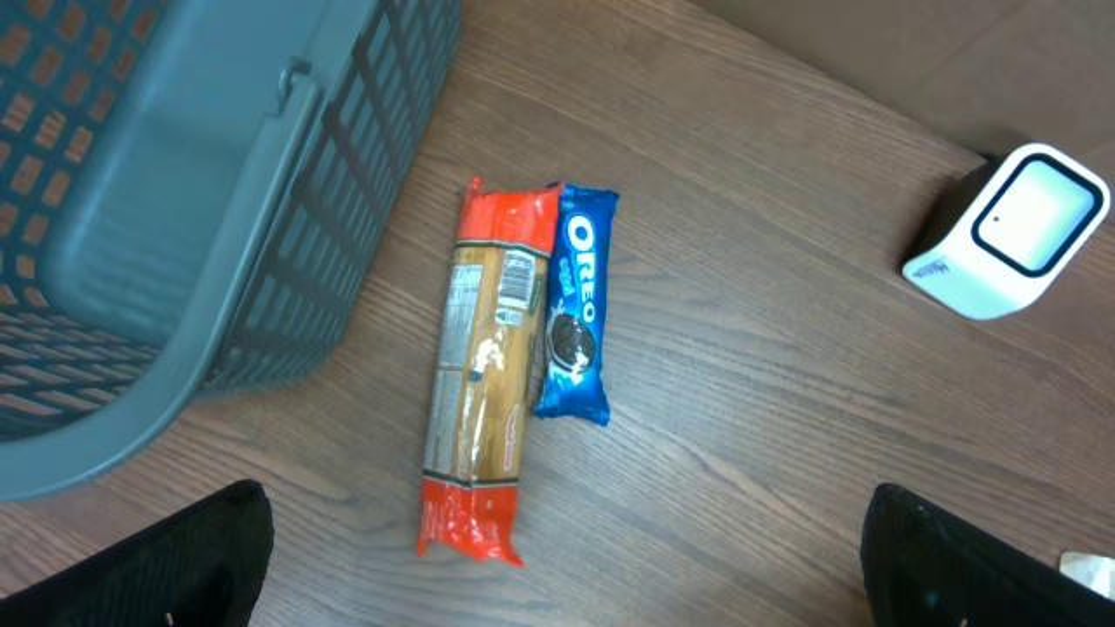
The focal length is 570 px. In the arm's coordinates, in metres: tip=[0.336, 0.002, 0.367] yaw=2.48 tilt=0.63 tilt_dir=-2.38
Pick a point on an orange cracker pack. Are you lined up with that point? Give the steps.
Orange cracker pack: pixel (479, 392)
Where the gripper would land if lowered straight down: (508, 434)
Offset right in the image: about -0.023 m
Offset up in the image: about 0.031 m
Image right, in the arm's axes = (cos(yaw), sin(yaw)) = (cos(2.48), sin(2.48)) = (-0.789, 0.614)
Image up, in the arm's axes = (-sin(yaw), cos(yaw)) = (-0.614, -0.789)
Move = offset right * image right + offset up * image up = -0.023 * (-0.789, 0.614) + 0.031 * (-0.614, -0.789) = (-0.001, -0.039) m
Target = tip + move = (0.336, 0.002) + (-0.001, -0.039) = (0.335, -0.037) m
Length of the move = sqrt((-0.001)^2 + (-0.039)^2) = 0.039 m
Lined up (within 0.02 m)? 0.039 >= 0.02, so no
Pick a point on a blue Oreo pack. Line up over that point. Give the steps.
Blue Oreo pack: pixel (575, 328)
Where the gripper would land if lowered straight down: (508, 434)
Offset right in the image: about 0.049 m
Offset up in the image: about 0.082 m
Image right, in the arm's axes = (cos(yaw), sin(yaw)) = (cos(2.48), sin(2.48)) = (-0.789, 0.614)
Image up, in the arm's axes = (-sin(yaw), cos(yaw)) = (-0.614, -0.789)
Move = offset right * image right + offset up * image up = 0.049 * (-0.789, 0.614) + 0.082 * (-0.614, -0.789) = (-0.089, -0.035) m
Target = tip + move = (0.336, 0.002) + (-0.089, -0.035) = (0.247, -0.033) m
Length of the move = sqrt((-0.089)^2 + (-0.035)^2) = 0.096 m
Lined up before moving (within 0.02 m)? 0.096 >= 0.02, so no
